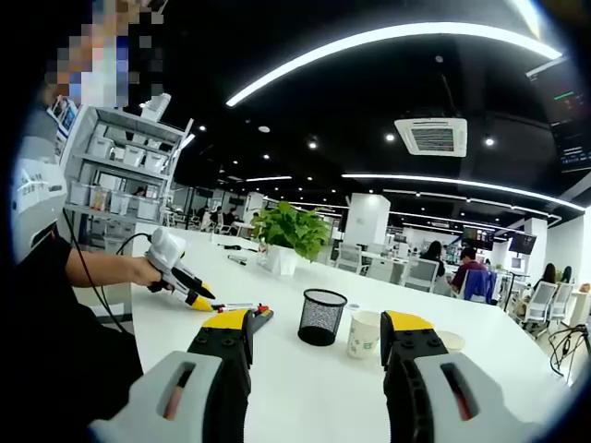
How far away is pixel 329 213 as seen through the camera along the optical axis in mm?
5440

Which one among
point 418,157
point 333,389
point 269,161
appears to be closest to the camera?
point 333,389

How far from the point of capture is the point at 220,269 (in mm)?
686

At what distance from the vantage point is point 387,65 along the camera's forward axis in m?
1.462

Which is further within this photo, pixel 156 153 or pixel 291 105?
pixel 291 105

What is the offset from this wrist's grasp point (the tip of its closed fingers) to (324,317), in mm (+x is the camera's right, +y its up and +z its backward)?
(16, -120, -210)

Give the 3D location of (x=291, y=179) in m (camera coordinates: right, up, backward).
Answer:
(-0.507, 1.220, -5.256)

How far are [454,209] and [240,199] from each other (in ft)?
21.123

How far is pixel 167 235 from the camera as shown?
0.301 metres

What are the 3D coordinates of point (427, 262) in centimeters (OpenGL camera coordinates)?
(158.5, -52.4, -226.4)

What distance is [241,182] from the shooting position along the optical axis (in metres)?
5.324

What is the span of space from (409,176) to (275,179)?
3428mm

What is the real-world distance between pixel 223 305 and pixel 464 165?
4193 millimetres

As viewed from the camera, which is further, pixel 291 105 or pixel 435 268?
pixel 291 105

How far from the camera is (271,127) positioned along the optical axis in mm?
3397

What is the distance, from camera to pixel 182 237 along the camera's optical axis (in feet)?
3.625

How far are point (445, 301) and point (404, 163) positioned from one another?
3.559 m

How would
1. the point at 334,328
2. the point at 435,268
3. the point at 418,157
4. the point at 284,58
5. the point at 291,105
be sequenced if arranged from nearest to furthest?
the point at 334,328 → the point at 284,58 → the point at 435,268 → the point at 291,105 → the point at 418,157

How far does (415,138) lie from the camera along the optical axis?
2.213m

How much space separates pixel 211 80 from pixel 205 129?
1563mm

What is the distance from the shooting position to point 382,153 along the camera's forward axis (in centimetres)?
347.9

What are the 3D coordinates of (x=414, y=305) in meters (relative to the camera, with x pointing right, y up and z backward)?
(0.427, -0.333, -0.668)

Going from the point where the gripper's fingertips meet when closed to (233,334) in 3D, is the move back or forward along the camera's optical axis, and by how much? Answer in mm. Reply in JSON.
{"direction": "back", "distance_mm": 50}

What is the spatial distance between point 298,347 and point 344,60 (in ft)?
8.014

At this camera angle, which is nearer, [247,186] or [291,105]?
[291,105]

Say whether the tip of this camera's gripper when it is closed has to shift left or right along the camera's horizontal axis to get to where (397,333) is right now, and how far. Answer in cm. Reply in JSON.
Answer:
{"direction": "right", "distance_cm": 3.1}

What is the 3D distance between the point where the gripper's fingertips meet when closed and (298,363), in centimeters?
22.4
